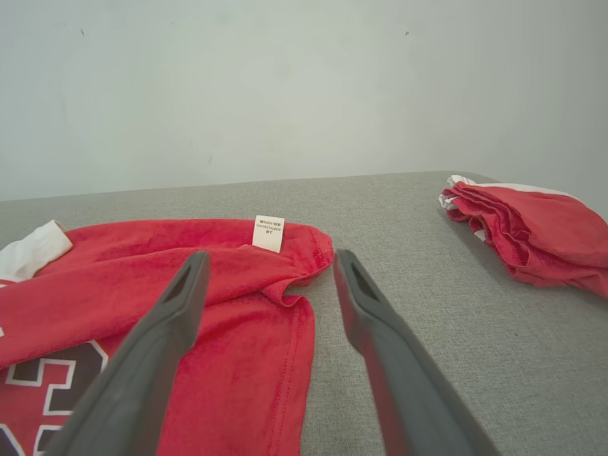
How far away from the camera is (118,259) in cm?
20.3

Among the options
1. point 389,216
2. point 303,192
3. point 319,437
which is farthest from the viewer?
point 303,192

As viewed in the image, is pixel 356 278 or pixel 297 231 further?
pixel 297 231

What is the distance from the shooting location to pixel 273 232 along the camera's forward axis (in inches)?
10.49

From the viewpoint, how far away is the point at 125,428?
50 mm

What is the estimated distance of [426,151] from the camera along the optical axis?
26.26 inches

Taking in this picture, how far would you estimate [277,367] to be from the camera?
0.192 m

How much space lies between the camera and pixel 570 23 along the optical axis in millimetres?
583

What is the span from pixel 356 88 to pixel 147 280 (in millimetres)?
545

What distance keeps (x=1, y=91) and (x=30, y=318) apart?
0.665 metres

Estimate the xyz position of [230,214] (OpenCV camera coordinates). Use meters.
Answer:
(-0.089, -0.017, 0.370)

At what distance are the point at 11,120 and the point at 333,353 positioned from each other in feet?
2.561

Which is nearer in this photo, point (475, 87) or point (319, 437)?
point (319, 437)

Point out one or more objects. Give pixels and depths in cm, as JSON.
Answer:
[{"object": "garment", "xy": [130, 283], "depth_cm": 19.6}]

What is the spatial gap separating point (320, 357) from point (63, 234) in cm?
21.1

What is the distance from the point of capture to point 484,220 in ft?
0.934

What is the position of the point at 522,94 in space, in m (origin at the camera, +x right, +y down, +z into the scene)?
(0.423, -0.259, 0.631)

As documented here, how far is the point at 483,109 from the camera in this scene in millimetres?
638
